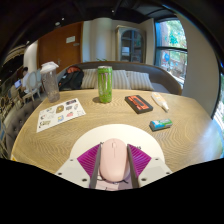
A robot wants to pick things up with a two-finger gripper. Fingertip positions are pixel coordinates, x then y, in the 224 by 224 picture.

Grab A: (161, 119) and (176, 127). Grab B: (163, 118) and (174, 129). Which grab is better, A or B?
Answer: B

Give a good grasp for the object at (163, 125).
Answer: [[158, 118], [165, 133]]

